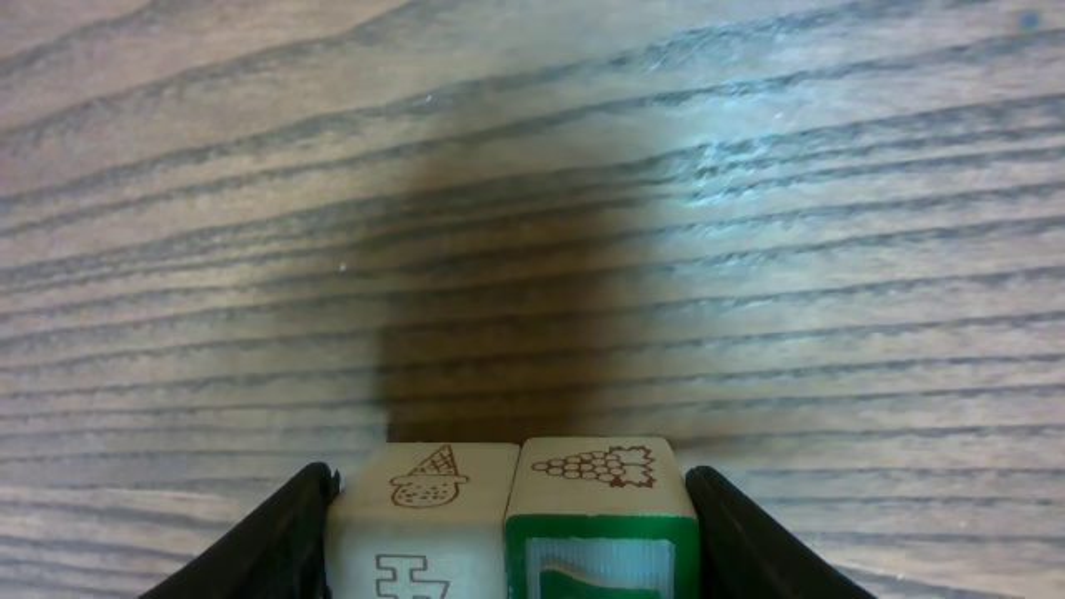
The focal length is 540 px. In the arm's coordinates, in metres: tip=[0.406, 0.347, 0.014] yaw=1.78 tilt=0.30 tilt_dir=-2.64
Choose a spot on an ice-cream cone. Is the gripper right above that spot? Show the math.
Ice-cream cone: at (426, 480)
Where the gripper would land: (526, 495)
Gap right in the picture ~ -0.018 m
Gap up in the picture ~ 0.000 m
Picture right, in the arm's axes = (cos(yaw), sin(yaw)) = (cos(1.78), sin(1.78)) = (-0.208, 0.978)
Picture up, in the arm's axes = (-sin(yaw), cos(yaw)) = (-0.978, -0.208)
Move = gap right * picture right + gap up * picture up = -0.018 * (-0.208, 0.978) + 0.000 * (-0.978, -0.208) = (0.004, -0.018) m
Target = tip + move = (0.406, 0.347) + (0.004, -0.018) = (0.410, 0.329) m
Length of the move = sqrt(0.004**2 + (-0.018)**2) = 0.018 m
Lined up (within 0.02 m)? 0.018 < 0.02, so yes
